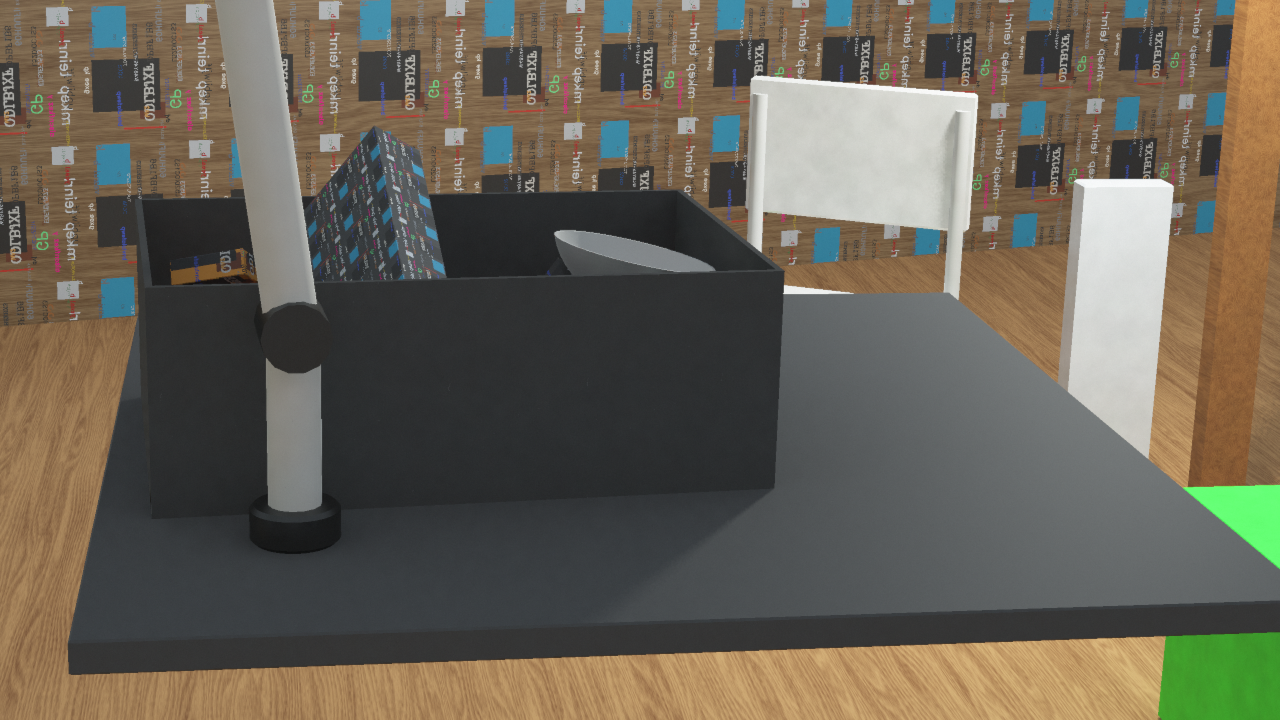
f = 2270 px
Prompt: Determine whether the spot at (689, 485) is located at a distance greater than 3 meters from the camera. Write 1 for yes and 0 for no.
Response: 0

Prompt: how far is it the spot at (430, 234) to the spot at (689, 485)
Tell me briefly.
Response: ~0.35 meters

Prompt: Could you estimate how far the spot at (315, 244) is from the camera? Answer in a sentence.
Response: That's 2.29 meters.

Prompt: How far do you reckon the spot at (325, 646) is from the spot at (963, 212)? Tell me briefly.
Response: Roughly 2.45 meters in a straight line.

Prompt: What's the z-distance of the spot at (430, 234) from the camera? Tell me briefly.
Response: Estimated at 2.21 meters.

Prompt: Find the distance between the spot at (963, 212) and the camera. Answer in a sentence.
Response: That's 4.10 meters.

